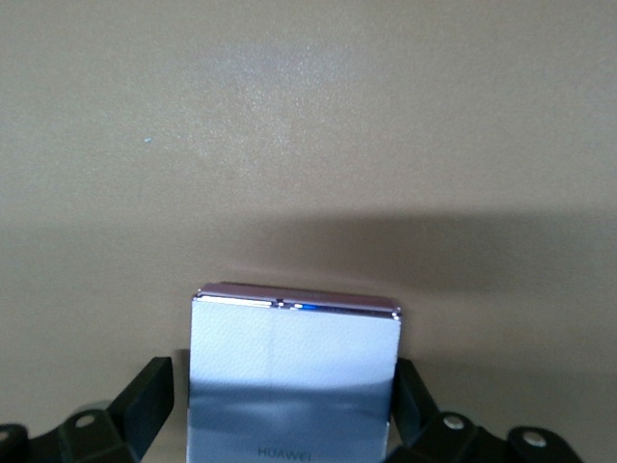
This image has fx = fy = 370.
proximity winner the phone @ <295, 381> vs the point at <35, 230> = The phone @ <295, 381>
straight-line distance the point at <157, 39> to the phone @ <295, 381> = 13.5 centimetres
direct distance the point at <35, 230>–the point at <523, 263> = 19.4 centimetres
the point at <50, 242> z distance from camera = 15.3 centimetres
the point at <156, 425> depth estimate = 13.3 centimetres
